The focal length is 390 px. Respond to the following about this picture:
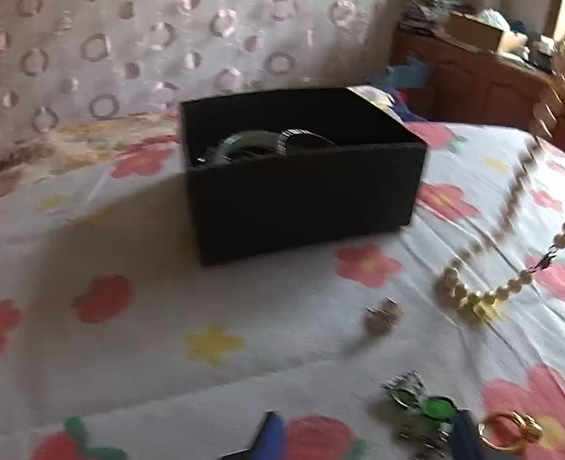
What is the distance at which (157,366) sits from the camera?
15.6 centimetres

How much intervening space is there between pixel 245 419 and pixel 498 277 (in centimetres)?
15.7

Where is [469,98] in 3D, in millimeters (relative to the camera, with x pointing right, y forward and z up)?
(814, 1606, 653)

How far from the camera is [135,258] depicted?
21.7cm

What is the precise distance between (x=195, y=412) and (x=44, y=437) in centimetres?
7.2

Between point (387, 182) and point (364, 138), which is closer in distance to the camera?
point (387, 182)

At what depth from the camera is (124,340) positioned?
16.8 cm

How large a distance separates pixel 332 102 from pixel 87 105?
1.916 m

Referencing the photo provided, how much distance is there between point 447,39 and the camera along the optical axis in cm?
169.0

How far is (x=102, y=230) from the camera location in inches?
9.63

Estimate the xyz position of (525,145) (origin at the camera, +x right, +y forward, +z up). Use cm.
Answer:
(27.2, 38.9, 11.4)

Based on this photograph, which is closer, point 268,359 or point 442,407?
point 442,407

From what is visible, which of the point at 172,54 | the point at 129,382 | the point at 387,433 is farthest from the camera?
the point at 172,54

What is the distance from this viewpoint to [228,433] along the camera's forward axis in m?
0.129

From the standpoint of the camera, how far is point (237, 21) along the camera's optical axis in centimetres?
181.4

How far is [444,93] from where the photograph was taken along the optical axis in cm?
176.0

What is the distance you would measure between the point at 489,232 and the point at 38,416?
0.278 metres

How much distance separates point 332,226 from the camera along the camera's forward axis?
21.4cm

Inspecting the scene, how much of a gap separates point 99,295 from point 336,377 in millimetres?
133

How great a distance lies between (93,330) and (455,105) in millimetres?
1892

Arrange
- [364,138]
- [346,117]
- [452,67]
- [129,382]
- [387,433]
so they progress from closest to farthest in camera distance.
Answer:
[387,433]
[129,382]
[364,138]
[346,117]
[452,67]

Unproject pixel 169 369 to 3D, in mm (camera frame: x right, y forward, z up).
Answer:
(-50, 154, -56)

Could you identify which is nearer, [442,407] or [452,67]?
[442,407]
